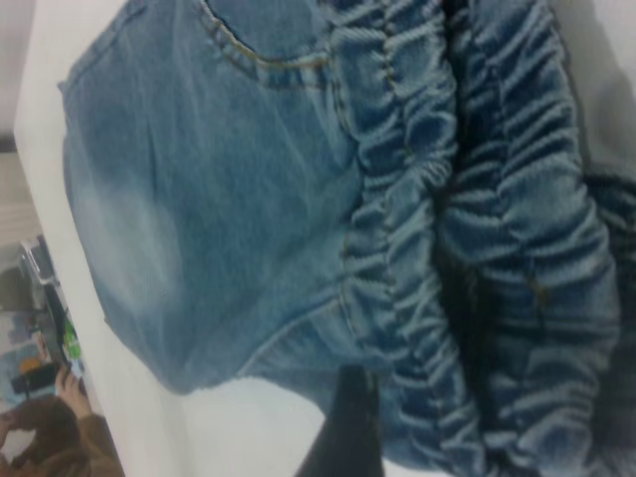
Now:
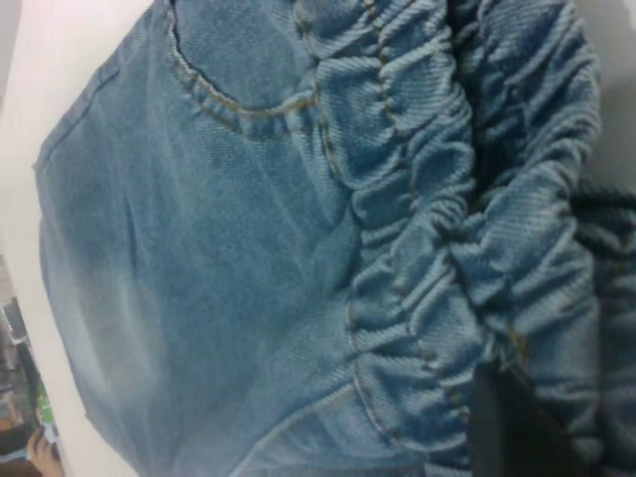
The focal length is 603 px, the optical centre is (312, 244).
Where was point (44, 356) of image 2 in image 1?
[73, 284]
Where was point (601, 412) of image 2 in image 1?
on the gripper
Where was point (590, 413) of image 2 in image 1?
on the gripper
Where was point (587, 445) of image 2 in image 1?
on the gripper
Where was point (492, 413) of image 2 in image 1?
on the gripper
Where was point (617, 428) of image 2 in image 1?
on the gripper
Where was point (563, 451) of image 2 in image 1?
on the gripper
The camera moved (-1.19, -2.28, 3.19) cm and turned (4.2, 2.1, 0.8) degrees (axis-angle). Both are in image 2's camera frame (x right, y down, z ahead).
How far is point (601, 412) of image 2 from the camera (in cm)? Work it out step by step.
Match in image 1: it moves with the camera, so can't triangulate
Depth ≈ 11.5 cm
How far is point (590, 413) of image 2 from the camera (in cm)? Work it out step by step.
Match in image 1: it moves with the camera, so can't triangulate
Depth ≈ 11.8 cm
